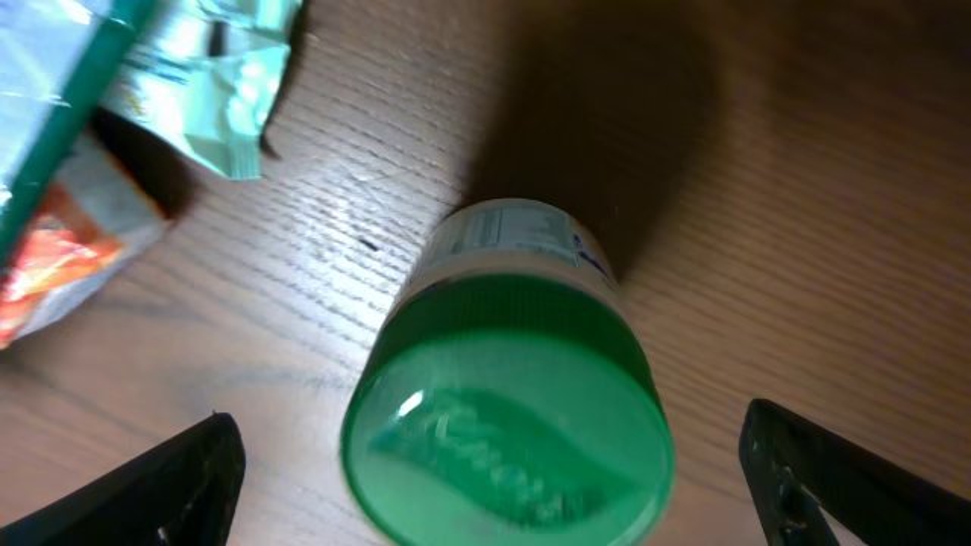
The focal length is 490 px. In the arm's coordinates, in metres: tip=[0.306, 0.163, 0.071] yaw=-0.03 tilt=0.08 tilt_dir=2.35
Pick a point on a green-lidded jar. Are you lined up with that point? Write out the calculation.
Green-lidded jar: at (507, 448)
Where the gripper would land: (480, 451)
Error right in the picture ≈ 0.006 m
Error up in the picture ≈ 0.002 m
Picture right, in the arm's axes = (cos(yaw), sin(yaw)) = (cos(-0.03), sin(-0.03)) = (1.000, -0.030)
Picture up, in the arm's axes = (-sin(yaw), cos(yaw)) = (0.030, 1.000)
Move = error right · picture right + error up · picture up = 0.006 · (1.000, -0.030) + 0.002 · (0.030, 1.000) = (0.006, 0.002) m
Goal = tip + move = (0.306, 0.163) + (0.006, 0.002) = (0.312, 0.165) m
Distance to move = √(0.006² + 0.002²) = 0.006 m
Lined up (within 0.02 m)? 0.006 < 0.02, so yes
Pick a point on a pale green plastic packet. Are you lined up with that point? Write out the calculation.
Pale green plastic packet: at (197, 93)
Where the gripper would land: (480, 451)
Error right in the picture ≈ -0.082 m
Error up in the picture ≈ 0.064 m
Picture right, in the arm's axes = (cos(yaw), sin(yaw)) = (cos(-0.03), sin(-0.03)) = (1.000, -0.030)
Picture up, in the arm's axes = (-sin(yaw), cos(yaw)) = (0.030, 1.000)
Move = error right · picture right + error up · picture up = -0.082 · (1.000, -0.030) + 0.064 · (0.030, 1.000) = (-0.080, 0.066) m
Goal = tip + move = (0.306, 0.163) + (-0.080, 0.066) = (0.226, 0.229) m
Distance to move = √((-0.080)² + 0.066²) = 0.104 m
Lined up (within 0.02 m)? 0.104 ≥ 0.02, so no
